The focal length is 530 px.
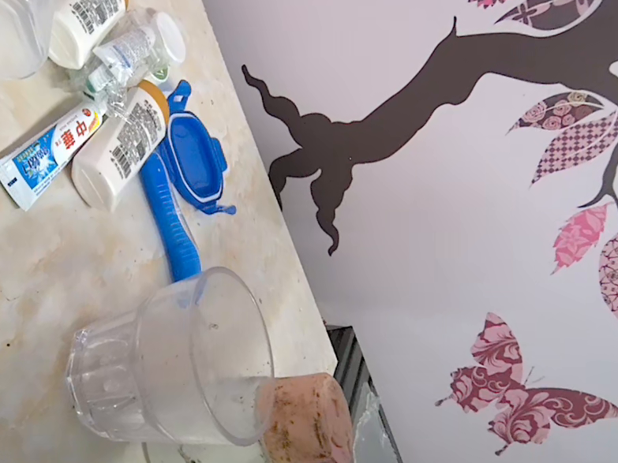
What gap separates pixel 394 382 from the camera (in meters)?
0.793

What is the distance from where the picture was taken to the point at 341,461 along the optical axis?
0.300m

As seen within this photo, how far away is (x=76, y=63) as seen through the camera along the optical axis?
317 mm

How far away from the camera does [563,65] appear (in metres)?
0.643

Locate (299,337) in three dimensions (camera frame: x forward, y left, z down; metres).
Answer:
(0.606, 0.015, 0.112)

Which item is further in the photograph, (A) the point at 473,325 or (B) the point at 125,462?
(A) the point at 473,325

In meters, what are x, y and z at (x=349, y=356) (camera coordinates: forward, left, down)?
(0.746, -0.047, 0.159)

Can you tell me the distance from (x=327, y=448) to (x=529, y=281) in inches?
19.25

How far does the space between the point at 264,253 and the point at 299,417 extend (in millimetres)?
299

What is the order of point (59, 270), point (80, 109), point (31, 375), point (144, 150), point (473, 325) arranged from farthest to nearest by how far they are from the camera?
point (473, 325)
point (144, 150)
point (80, 109)
point (59, 270)
point (31, 375)

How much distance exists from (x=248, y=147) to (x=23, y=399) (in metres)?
0.417

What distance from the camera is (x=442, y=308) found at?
0.748m

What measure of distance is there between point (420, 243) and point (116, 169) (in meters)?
0.481

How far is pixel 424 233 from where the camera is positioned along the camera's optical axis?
72.4cm

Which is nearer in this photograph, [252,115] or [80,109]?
[80,109]

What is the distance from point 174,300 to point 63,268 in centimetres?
8.5

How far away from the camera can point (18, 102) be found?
286 millimetres

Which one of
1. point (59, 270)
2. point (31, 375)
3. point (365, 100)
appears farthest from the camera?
point (365, 100)

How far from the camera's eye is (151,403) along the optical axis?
0.801ft

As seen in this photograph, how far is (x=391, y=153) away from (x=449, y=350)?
0.841 feet

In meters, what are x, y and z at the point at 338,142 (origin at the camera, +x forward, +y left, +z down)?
(0.711, -0.030, -0.105)

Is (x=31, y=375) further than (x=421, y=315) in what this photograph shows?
No

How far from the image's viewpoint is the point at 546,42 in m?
0.639
